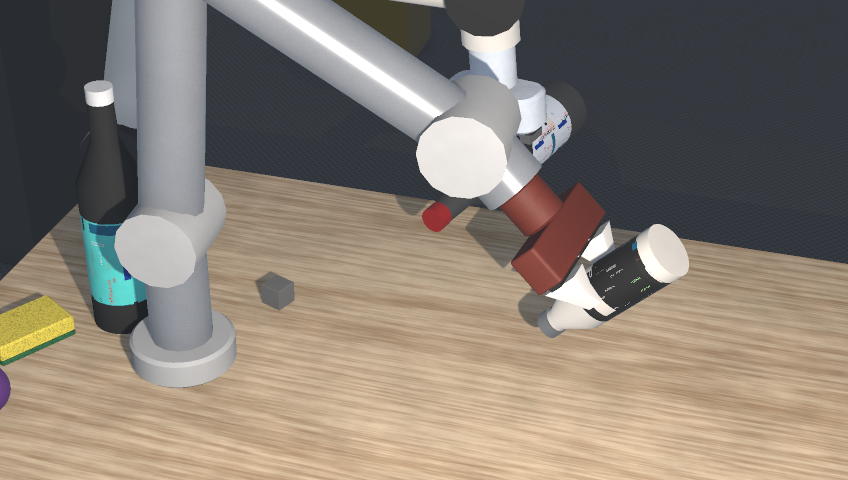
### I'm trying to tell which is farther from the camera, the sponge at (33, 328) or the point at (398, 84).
the sponge at (33, 328)

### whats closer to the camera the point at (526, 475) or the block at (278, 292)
the point at (526, 475)

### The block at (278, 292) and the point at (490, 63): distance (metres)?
approximately 0.37 m

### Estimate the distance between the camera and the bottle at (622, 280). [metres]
approximately 1.31 m

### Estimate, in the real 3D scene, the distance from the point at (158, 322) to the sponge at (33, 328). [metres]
approximately 0.17 m

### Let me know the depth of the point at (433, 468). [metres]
approximately 1.37 m

